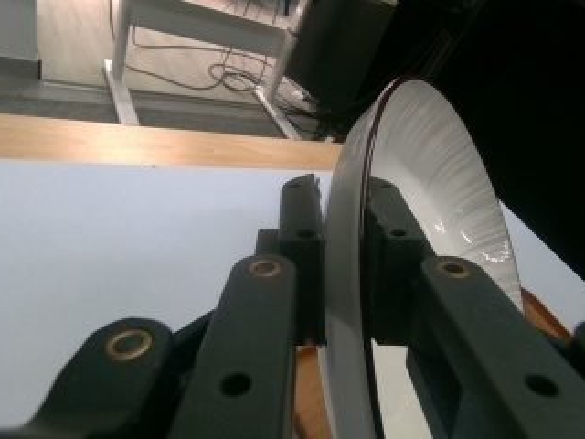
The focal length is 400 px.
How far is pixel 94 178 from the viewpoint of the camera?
35.8 centimetres

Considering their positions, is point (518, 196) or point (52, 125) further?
point (518, 196)

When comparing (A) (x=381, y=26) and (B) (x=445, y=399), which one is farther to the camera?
(A) (x=381, y=26)

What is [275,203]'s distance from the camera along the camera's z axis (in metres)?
0.432

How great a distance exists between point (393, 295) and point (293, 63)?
2249 mm

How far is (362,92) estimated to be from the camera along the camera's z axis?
186.7cm

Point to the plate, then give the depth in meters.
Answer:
(432,172), 0.192 meters

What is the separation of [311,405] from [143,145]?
333mm

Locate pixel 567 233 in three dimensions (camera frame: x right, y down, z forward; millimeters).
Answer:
(877, 44, 1221)

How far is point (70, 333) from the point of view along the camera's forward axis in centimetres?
24.7

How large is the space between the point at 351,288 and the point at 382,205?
23 mm

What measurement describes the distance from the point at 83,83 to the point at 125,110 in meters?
0.250

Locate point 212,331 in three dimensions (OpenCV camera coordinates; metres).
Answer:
(-0.012, 0.017, 0.061)

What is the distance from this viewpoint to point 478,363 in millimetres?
53

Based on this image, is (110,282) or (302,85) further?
(302,85)

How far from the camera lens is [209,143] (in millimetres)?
510

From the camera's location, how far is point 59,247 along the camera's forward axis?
0.287 metres

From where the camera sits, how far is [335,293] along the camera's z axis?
0.294 feet
